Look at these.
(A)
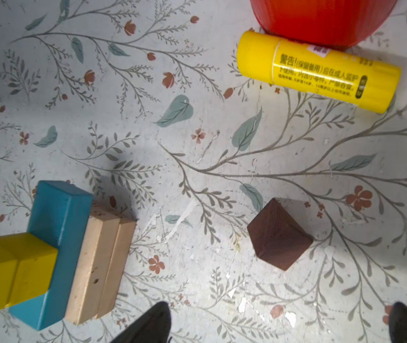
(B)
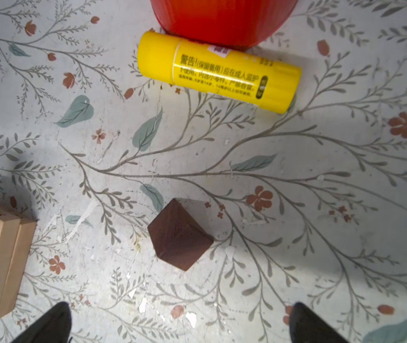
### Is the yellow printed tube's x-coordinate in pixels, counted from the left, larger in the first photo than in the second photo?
Yes.

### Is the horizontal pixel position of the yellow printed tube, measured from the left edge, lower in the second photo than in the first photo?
Yes.

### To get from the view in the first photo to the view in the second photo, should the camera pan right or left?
Right.

